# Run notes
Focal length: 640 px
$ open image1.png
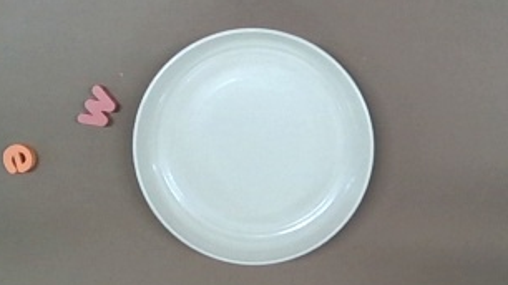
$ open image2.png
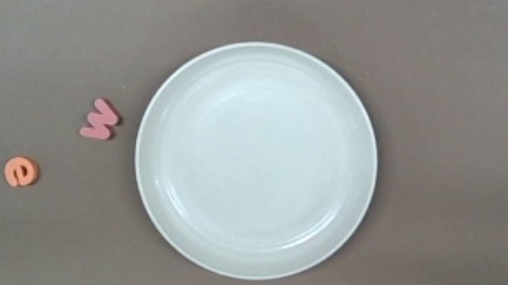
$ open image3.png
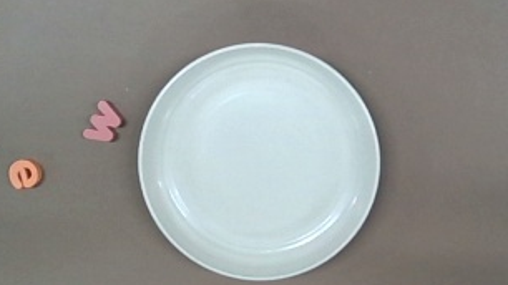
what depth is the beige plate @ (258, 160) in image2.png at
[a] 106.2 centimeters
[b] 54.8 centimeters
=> b
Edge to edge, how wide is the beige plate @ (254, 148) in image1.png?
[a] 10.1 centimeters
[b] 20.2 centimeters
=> b
